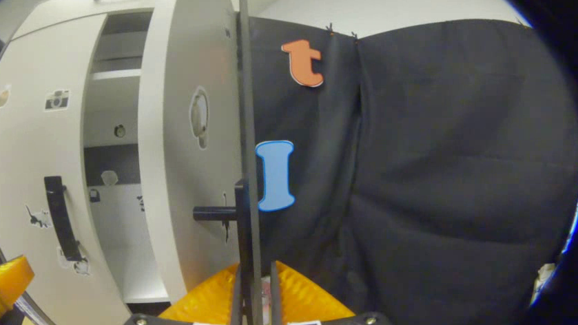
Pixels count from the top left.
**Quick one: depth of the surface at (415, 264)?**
It's 63.1 cm away.

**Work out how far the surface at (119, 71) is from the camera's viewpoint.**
Depth: 22.9 cm.

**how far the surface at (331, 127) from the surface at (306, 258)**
Straight line: 62.5 cm.

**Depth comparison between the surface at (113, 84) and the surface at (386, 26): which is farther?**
That's the surface at (386, 26).

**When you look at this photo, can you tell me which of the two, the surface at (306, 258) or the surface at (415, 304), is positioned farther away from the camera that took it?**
I think the surface at (306, 258).

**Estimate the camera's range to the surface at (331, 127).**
I'd estimate 87.6 cm.

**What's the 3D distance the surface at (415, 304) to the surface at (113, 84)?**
It comes to 112.7 cm.

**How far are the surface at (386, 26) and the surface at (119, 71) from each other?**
Best guess: 121.5 cm.

